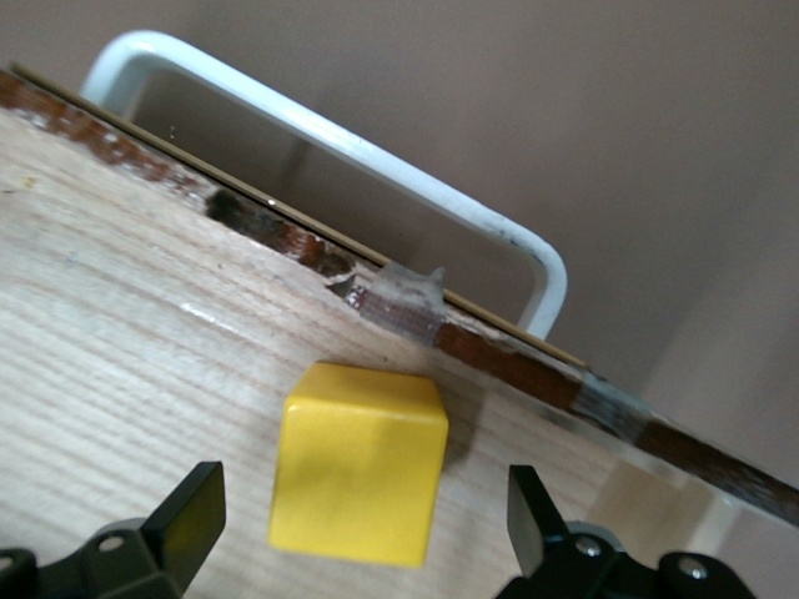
In a Cartesian frame with y pointing up over the image, would subtracting the y of the yellow block at x=362, y=431 from the y of the white bar handle give a positive or negative number? positive
For an arm entering from the right edge of the camera's view, which of the yellow block at x=362, y=431 or the white bar handle is first in line? the yellow block
To reach the white bar handle starting at the yellow block at x=362, y=431, which would be the wrong way to move in the image, left or right? right
